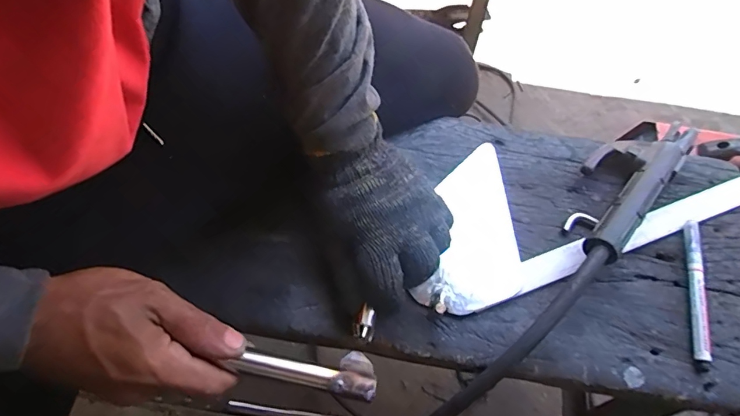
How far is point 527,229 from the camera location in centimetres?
43.3

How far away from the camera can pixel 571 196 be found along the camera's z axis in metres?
0.45

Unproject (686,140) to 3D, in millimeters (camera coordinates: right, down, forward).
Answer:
(312, -66, 456)

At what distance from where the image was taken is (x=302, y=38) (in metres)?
0.30

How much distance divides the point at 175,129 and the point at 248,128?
60 mm

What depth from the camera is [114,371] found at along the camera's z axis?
26.5cm

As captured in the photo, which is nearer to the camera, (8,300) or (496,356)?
(8,300)

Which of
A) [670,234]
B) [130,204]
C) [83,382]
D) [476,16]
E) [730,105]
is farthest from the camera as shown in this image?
[730,105]

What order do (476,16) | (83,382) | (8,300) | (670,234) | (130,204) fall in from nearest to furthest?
(8,300) < (83,382) < (130,204) < (670,234) < (476,16)

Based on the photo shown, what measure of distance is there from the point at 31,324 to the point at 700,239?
0.52 meters

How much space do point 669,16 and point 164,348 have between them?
1513 mm

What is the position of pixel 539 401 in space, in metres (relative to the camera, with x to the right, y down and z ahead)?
(0.268, 0.307, 0.732)

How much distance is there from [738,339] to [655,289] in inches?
2.89

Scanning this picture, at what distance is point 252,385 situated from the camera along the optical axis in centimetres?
73.2

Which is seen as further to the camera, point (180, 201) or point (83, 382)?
point (180, 201)

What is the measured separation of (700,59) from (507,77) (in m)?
0.72

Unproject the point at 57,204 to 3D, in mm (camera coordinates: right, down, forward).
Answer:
(-235, -3, 348)

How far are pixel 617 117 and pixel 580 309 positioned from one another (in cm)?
75.0

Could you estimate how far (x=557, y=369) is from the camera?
37.7 centimetres

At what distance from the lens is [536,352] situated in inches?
15.04

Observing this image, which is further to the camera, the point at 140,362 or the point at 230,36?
the point at 230,36

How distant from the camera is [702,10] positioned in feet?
4.15

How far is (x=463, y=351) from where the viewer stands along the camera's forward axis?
38.0 cm
